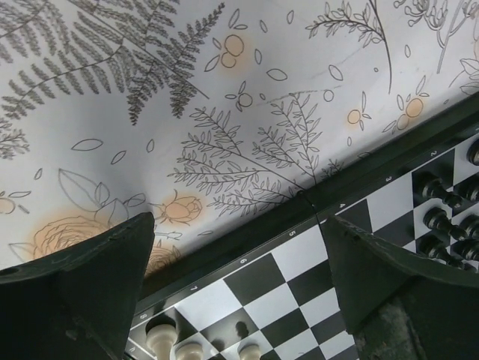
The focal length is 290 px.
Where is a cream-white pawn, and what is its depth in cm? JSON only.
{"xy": [162, 337], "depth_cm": 16.3}
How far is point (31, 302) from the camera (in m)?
0.063
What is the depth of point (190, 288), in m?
0.162
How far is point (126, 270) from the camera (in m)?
0.114
